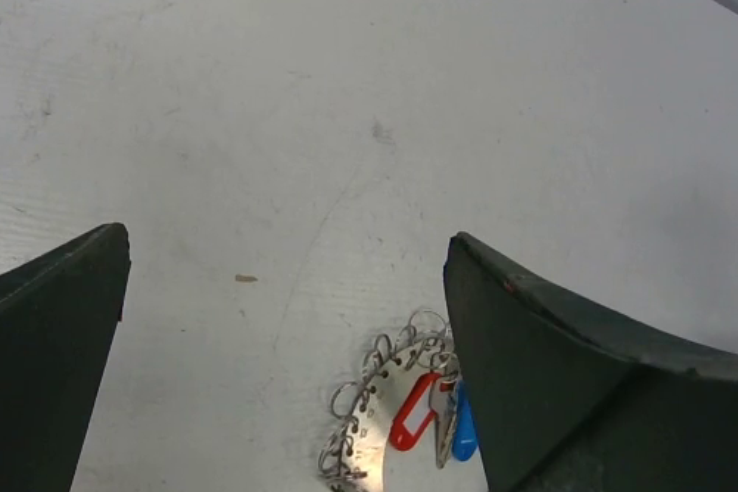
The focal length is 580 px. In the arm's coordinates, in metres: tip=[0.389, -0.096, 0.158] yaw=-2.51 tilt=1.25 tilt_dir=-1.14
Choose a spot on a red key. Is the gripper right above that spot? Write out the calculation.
Red key: pixel (416, 414)
Where the gripper would land: (135, 289)
Offset right in the image ≈ 0.167 m
Offset up in the image ≈ -0.060 m
Image right, in the arm's axes = (cos(yaw), sin(yaw)) = (cos(-2.51), sin(-2.51)) = (-0.807, -0.590)
Image up, in the arm's axes = (-sin(yaw), cos(yaw)) = (0.590, -0.807)
Move = offset right × image right + offset up × image up = 0.167 × (-0.807, -0.590) + (-0.060) × (0.590, -0.807) = (-0.170, -0.050) m
New position = tip + move = (0.389, -0.096) + (-0.170, -0.050) = (0.219, -0.146) m
Distance to move = √((-0.170)² + (-0.050)²) = 0.177 m
Lined up (within 0.02 m)? 0.177 ≥ 0.02, so no
